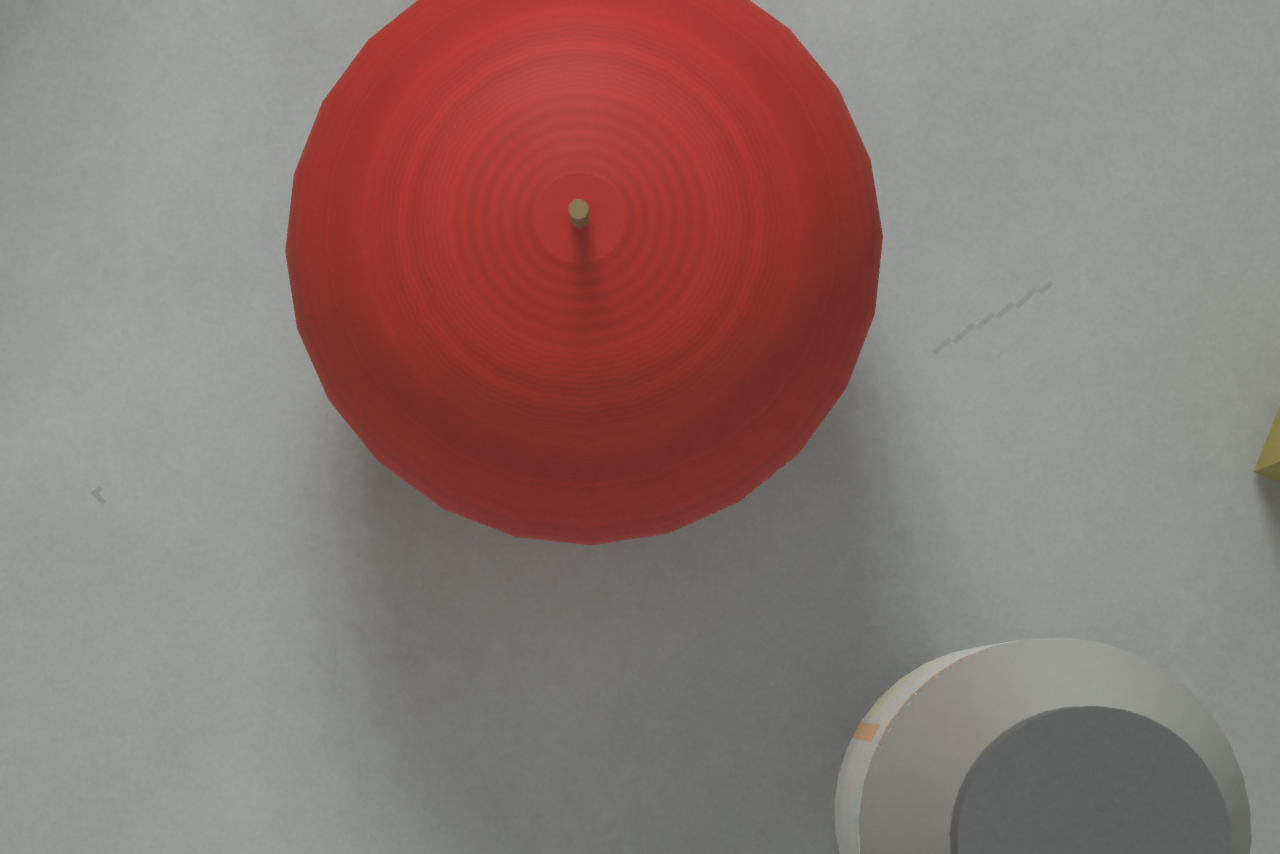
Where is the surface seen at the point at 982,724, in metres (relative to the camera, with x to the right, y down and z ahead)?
(0.040, 0.034, 0.510)

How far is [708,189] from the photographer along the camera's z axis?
1.844 ft

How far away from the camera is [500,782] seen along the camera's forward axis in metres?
0.629

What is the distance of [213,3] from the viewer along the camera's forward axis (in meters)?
0.636

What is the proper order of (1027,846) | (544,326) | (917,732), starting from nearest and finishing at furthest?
1. (1027,846)
2. (917,732)
3. (544,326)

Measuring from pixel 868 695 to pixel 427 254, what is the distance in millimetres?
108

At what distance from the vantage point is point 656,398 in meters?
0.565

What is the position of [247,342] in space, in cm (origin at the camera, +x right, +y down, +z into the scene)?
(-5.6, -1.2, 63.3)

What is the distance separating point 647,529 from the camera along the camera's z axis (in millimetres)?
587

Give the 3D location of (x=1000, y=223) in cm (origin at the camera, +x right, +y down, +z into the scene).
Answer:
(5.2, -2.9, 63.4)

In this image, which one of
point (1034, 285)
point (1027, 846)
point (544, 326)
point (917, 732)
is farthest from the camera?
point (1034, 285)

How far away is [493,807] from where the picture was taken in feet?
2.063

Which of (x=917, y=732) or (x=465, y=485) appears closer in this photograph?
(x=917, y=732)

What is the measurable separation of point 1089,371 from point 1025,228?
0.022 meters

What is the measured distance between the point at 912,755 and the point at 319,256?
11.1 centimetres

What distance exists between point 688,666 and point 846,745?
0.085 ft

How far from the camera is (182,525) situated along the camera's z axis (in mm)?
631

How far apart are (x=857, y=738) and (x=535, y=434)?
68mm

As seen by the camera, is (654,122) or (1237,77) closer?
(654,122)

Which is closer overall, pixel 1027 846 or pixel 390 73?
pixel 1027 846

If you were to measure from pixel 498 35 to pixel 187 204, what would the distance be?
0.082 meters

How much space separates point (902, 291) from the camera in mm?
633

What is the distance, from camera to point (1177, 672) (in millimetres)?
630
